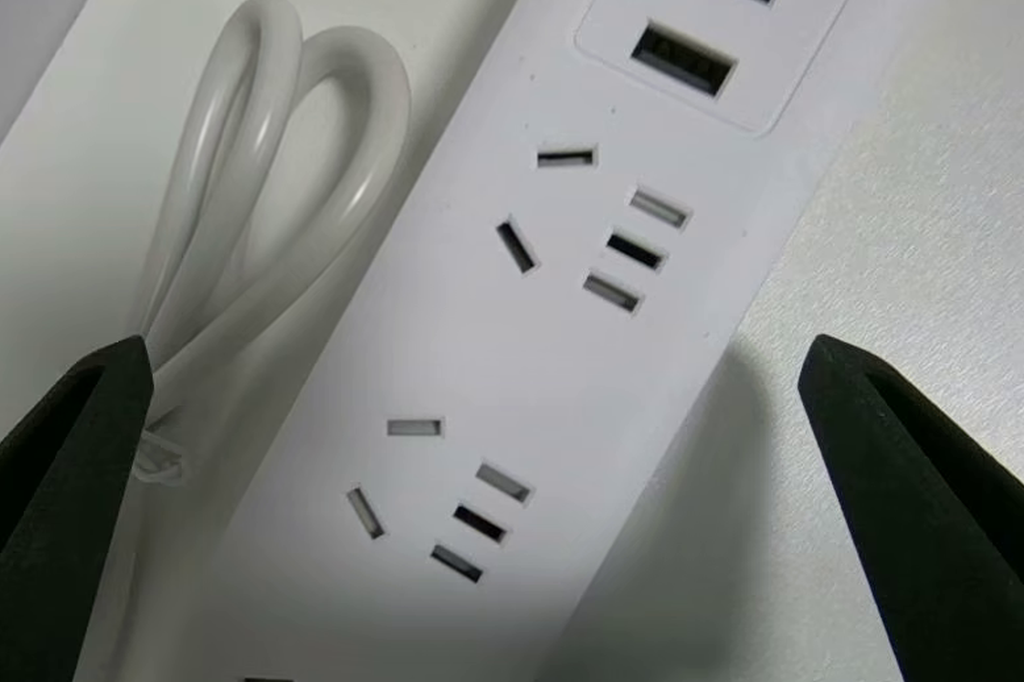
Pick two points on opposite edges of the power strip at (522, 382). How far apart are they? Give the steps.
Physical size ≈ 4.7 cm
Edges: (359, 289), (659, 460)
Apparent size = √((659 - 359)² + (460 - 289)²) = 345 px
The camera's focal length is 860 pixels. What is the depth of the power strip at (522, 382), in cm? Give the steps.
Distance from the camera = focal length × physical size / apparent size = 860 × 4.7 / 345 = 11.7 cm
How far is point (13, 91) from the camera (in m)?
0.178
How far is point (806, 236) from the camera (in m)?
0.148
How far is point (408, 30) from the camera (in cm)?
16.3
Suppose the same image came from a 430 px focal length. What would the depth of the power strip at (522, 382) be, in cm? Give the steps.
Distance from the camera = focal length × physical size / apparent size = 430 × 4.7 / 345 = 5.9 cm
